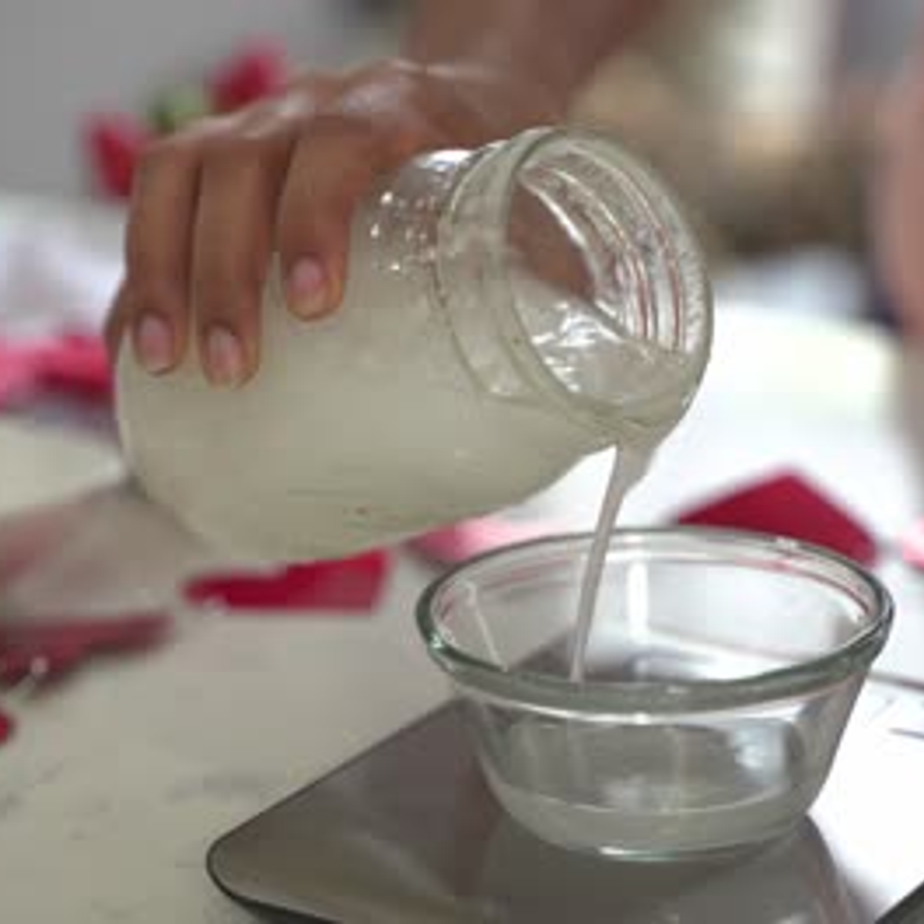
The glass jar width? 81 mm wide.
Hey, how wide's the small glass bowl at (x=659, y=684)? About 97 mm across.
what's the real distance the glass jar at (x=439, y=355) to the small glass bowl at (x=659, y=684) They're about 94 mm apart.
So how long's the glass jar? Probably 144 mm.
